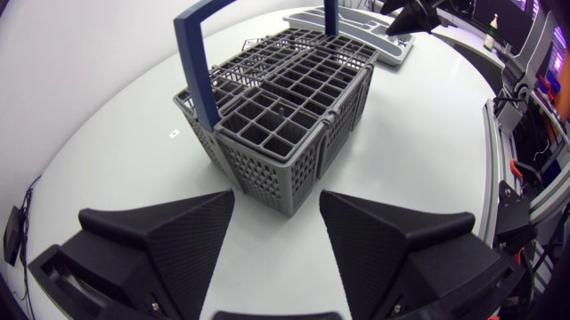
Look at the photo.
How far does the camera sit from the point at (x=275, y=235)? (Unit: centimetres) roughly 21.0 cm
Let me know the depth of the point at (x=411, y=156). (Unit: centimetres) roughly 25.3 cm
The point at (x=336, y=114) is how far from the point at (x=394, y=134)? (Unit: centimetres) roughly 18.2 cm
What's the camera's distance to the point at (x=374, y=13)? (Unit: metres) roughly 0.745 m
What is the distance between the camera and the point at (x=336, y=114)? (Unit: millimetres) roughly 163 mm
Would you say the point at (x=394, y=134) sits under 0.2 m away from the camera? no
